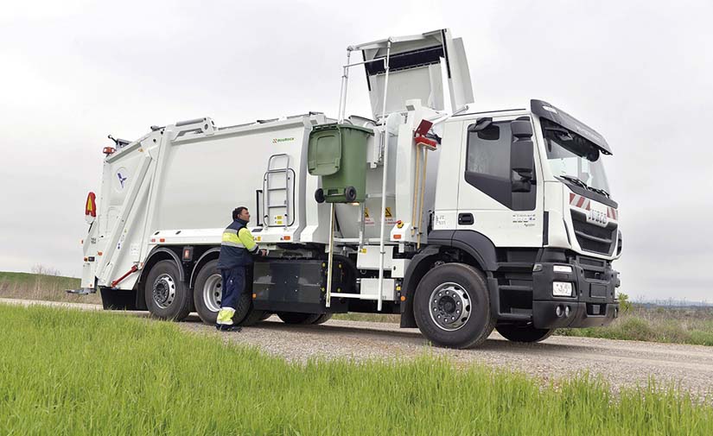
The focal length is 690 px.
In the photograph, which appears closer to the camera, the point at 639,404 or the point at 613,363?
the point at 639,404

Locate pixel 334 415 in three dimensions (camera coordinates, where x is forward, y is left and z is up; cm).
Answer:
(377, 12, -108)

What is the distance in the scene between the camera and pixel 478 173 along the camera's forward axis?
27.0ft

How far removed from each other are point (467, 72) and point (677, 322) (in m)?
7.41

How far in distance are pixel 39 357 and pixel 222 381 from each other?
5.37 ft

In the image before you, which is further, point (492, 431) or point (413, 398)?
point (413, 398)

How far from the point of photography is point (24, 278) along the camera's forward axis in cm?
2708

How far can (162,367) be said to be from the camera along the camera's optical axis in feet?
16.8

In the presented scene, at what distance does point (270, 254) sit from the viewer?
409 inches

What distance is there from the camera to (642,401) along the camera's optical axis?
429cm

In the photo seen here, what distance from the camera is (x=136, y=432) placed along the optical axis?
139 inches

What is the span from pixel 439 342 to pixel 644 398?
3985 mm

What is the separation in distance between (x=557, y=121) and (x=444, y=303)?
2.54m

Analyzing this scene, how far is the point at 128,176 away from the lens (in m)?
12.6

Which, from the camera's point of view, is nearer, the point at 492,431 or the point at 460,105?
the point at 492,431

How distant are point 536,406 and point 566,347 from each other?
566cm

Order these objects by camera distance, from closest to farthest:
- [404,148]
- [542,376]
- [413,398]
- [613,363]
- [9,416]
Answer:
[9,416] < [413,398] < [542,376] < [613,363] < [404,148]

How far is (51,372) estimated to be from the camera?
187 inches

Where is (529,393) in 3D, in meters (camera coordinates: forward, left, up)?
(4.49, -1.13, -1.15)

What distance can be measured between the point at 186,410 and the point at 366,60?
7.14 metres

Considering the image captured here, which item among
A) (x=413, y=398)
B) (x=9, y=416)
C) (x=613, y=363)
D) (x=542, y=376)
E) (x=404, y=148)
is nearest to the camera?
(x=9, y=416)

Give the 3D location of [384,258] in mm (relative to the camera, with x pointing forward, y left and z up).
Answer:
(8977, -361, -530)

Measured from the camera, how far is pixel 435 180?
9.09 m
